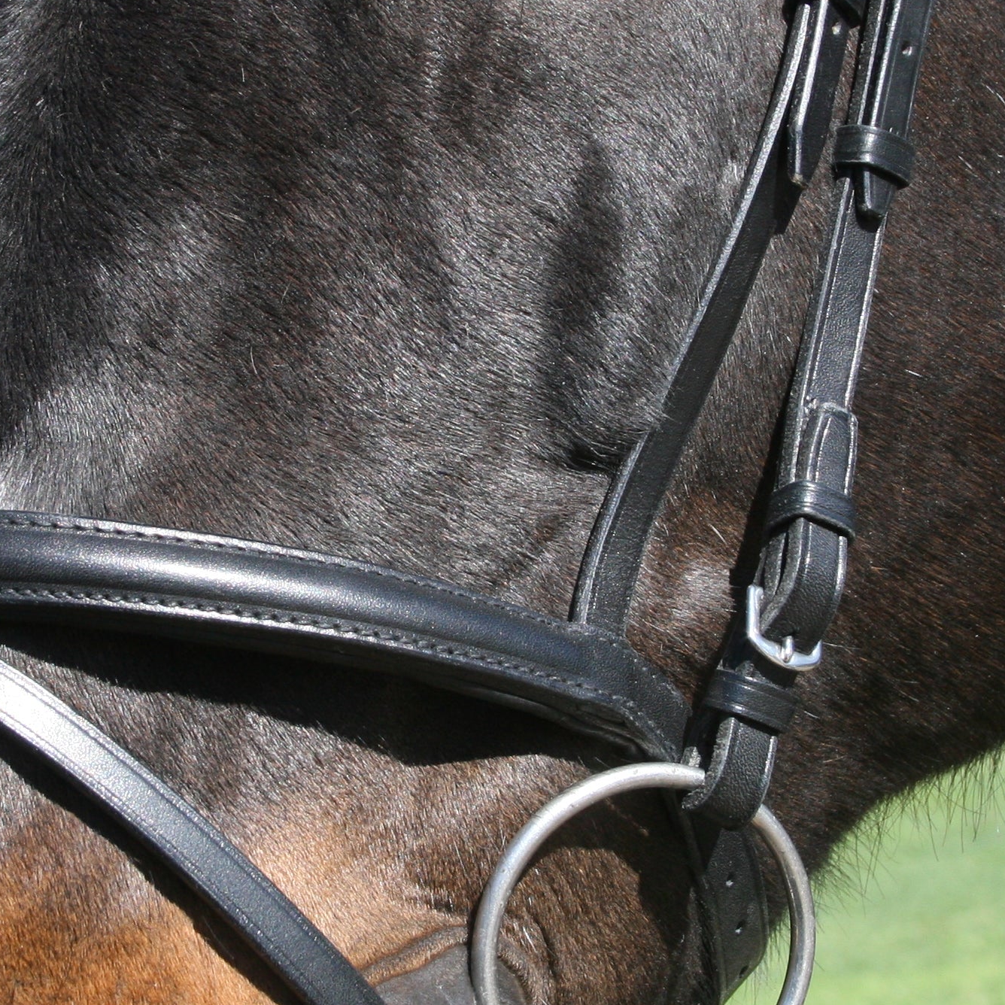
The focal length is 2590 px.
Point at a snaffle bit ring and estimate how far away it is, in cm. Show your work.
Position in the image: (520, 866)
Edges: (467, 960), (812, 918)
Apparent size = √((812 - 467)² + (960 - 918)²) = 348 px
True size ≈ 7.7 cm
Depth = focal length × true size / apparent size = 2590 × 7.7 / 348 = 57.3 cm
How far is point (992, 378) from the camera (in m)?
0.590
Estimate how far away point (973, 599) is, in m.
0.593
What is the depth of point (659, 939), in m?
0.583
